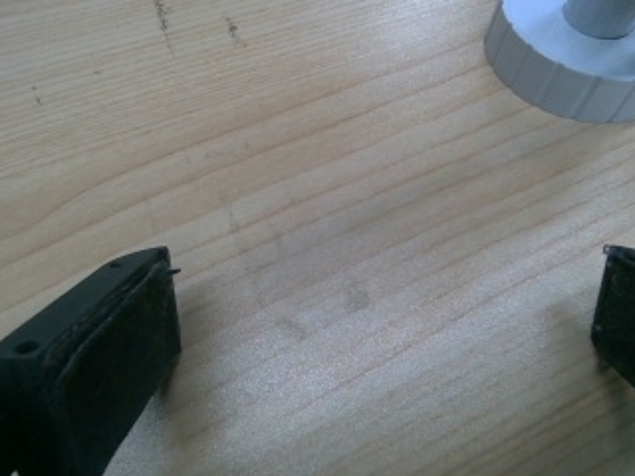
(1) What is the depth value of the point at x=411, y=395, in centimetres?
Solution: 8.9 centimetres
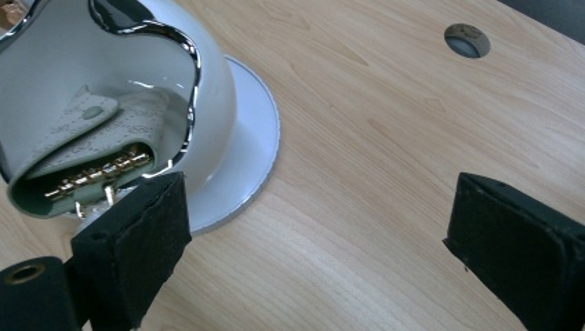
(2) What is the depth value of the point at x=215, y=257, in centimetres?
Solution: 21.1 centimetres
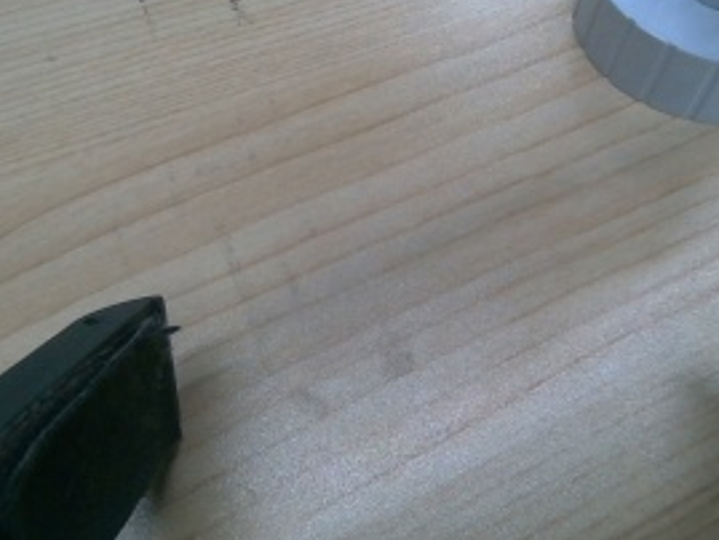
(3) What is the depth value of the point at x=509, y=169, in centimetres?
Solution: 11.7 centimetres
